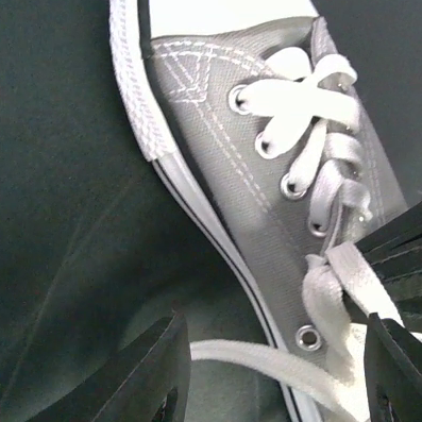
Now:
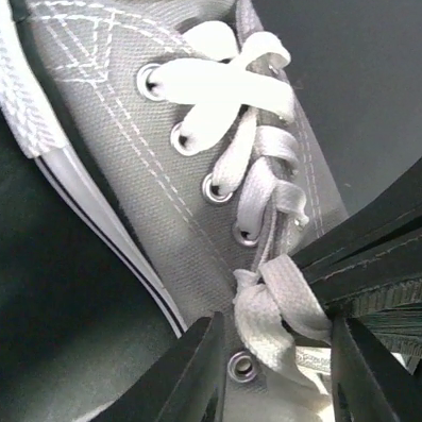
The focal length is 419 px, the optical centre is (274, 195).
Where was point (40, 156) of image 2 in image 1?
[157, 159]
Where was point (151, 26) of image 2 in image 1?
[240, 55]
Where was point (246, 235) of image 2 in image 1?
[317, 227]
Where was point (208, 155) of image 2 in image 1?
[285, 158]
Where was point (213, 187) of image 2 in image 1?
[289, 185]
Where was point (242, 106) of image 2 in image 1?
[314, 117]
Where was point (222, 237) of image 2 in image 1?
[297, 228]
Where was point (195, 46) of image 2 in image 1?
[274, 69]
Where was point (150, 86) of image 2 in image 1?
[239, 103]
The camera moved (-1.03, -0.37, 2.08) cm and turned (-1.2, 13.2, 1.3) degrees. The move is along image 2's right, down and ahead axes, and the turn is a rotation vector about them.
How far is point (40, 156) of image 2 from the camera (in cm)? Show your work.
Same point in image 1: (157, 159)
Lens distortion: small
Without the rotation = (157, 159) rotated by (1.2, -13.2, -1.3) degrees = (42, 150)
Shift in y = 150 - 156 = -6 px, too small to triangulate
Depth by eye ≈ 11.1 cm
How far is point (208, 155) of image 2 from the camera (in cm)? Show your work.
Same point in image 1: (285, 158)
Lens distortion: small
Without the rotation = (285, 158) rotated by (1.2, -13.2, -1.3) degrees = (186, 149)
Shift in x = 186 - 208 = -22 px
Pixels from centre = 186 - 274 = -88 px
Depth = (focal length * move right - pixels from centre * move ahead) / shift = (419 * (-1.03) - (-88) * 2.08) / (-22) = (-431.57 - (-183.04)) / (-22) = -248.53 / (-22) = 11.3 cm
